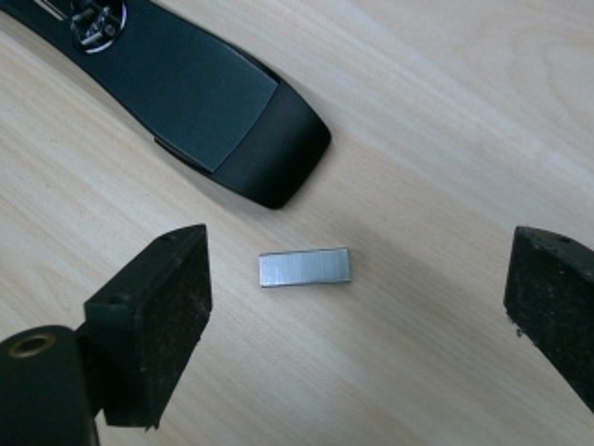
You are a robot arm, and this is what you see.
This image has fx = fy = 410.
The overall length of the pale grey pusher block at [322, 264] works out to 34 mm.
